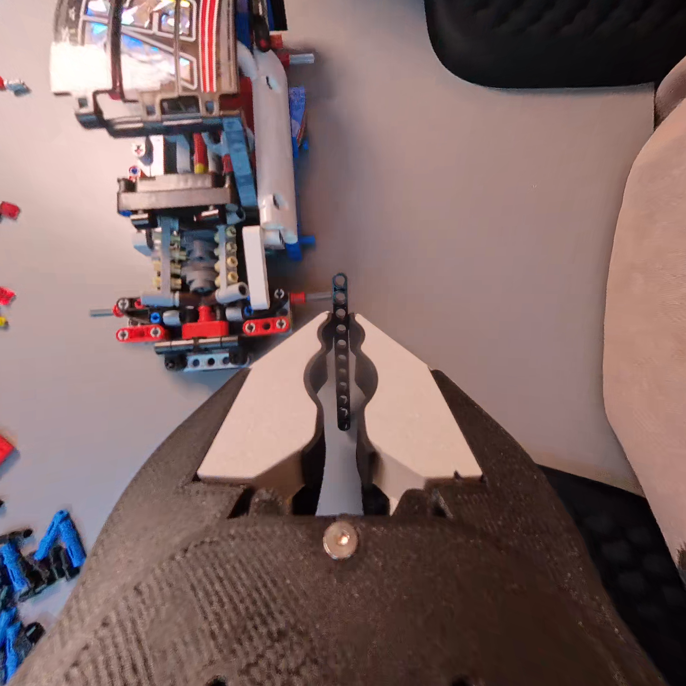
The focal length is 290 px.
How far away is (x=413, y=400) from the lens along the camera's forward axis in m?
0.08

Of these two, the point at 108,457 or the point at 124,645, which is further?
the point at 108,457

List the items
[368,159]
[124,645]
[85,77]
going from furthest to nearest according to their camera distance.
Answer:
[368,159], [85,77], [124,645]

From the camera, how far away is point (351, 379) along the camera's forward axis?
17.5cm

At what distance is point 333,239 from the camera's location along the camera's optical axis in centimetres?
18.5

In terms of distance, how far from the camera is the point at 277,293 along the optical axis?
153 millimetres

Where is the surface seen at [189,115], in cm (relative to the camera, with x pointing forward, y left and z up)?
(11.9, 6.3, 9.4)

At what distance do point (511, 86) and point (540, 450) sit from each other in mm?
243

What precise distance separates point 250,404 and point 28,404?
0.18 meters

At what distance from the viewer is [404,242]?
186 mm

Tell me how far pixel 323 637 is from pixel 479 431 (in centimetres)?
5.5

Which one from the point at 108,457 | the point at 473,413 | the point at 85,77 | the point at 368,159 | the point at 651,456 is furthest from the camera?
the point at 368,159

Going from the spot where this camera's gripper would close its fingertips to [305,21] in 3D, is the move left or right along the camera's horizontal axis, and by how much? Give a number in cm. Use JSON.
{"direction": "left", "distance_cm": 2.7}

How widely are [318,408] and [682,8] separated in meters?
0.34

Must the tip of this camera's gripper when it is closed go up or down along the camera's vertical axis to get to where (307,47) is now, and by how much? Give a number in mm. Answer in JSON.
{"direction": "up", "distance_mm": 191}

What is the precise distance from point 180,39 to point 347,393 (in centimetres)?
17.1

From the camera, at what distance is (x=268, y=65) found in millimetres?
145

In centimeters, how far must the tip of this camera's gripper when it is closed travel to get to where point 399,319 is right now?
4.5

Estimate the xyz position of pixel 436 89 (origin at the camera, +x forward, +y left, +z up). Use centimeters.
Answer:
(19.9, -6.5, 17.6)

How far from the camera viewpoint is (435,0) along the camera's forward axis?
0.19 meters

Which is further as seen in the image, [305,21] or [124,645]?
[305,21]

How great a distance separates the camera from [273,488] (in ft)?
0.21

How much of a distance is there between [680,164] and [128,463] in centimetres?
34.1

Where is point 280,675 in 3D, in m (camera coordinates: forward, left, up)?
(0.037, 0.008, -0.043)

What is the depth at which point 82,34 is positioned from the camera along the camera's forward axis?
0.382 feet

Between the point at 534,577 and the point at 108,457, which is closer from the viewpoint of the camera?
the point at 534,577

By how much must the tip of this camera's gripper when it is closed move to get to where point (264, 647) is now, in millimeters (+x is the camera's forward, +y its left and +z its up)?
(-114, 11, -56)
